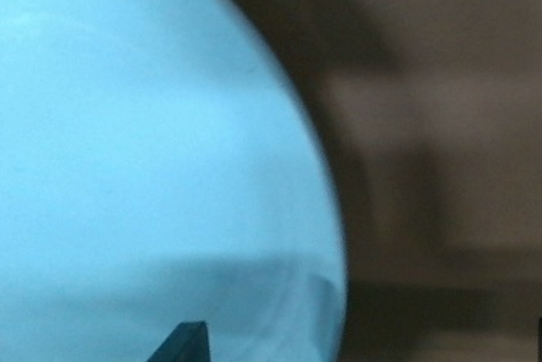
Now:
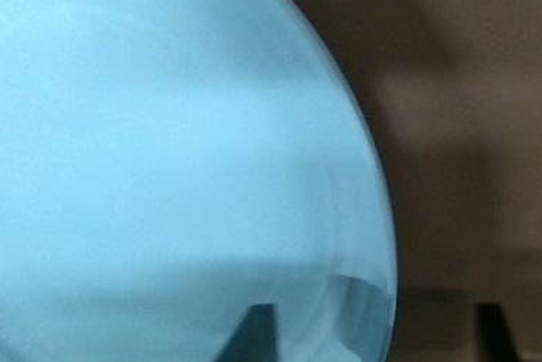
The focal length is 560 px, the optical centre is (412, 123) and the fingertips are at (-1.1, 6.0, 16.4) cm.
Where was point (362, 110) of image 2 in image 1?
[313, 119]
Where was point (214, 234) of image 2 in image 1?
[174, 236]
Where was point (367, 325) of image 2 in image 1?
[323, 322]
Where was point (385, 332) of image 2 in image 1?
[338, 329]
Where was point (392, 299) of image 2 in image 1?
[344, 298]
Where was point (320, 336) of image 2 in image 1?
[278, 334]
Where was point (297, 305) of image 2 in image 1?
[258, 303]
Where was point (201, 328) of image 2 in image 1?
[163, 327]
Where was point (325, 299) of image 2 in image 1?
[282, 298]
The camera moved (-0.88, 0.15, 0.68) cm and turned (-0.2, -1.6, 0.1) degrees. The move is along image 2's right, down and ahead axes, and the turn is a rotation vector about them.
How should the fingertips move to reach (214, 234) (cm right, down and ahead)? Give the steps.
Same point in image 1: (174, 236)
Lens distortion: small
Corrected for the turn = (174, 236) rotated by (0.2, 1.6, -0.1) degrees = (193, 233)
Parallax in x = 193 − 214 = -21 px
Pixels from centre = 193 − 412 = -219 px
Depth = (focal length × move right − pixels from centre × move ahead) ÷ parallax = (560 × (-0.88) − (-219) × 0.68) ÷ (-21) = (-492.8 − (-148.92)) ÷ (-21) = -343.88 ÷ (-21) = 16.4 cm
Right of the camera = (x − centre x) × depth ÷ focal length = (214 − 412) × 16.4 ÷ 560 = -5.8 cm
Down from the camera = (y − centre y) × depth ÷ focal length = (234 − 123) × 16.4 ÷ 560 = 3.3 cm
From the fingertips = (right, down, depth) − fingertips = (-5.8, 3.3, 16.4) − (-1.1, 6.0, 16.4) = (-4.7, -2.7, 0.0) cm
Would closing now pinch that exact spot? no
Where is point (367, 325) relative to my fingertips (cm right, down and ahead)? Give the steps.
Same point in image 1: (323, 322)
Lens distortion: small
Corrected for the turn = (323, 322) rotated by (0.2, 1.6, -0.1) degrees = (339, 319)
Parallax in x = 339 − 367 = -28 px
Pixels from centre = 339 − 412 = -73 px
Depth = (focal length × move right − pixels from centre × move ahead) ÷ parallax = (560 × (-0.88) − (-73) × 0.68) ÷ (-28) = (-492.8 − (-49.64)) ÷ (-28) = -443.16 ÷ (-28) = 15.8 cm
Right of the camera = (x − centre x) × depth ÷ focal length = (367 − 412) × 15.8 ÷ 560 = -1.3 cm
Down from the camera = (y − centre y) × depth ÷ focal length = (325 − 123) × 15.8 ÷ 560 = 5.7 cm
From the fingertips = (right, down, depth) − fingertips = (-1.3, 5.7, 15.8) − (-1.1, 6.0, 16.4) = (-0.2, -0.3, -0.6) cm
Would closing now pinch that exact spot? yes
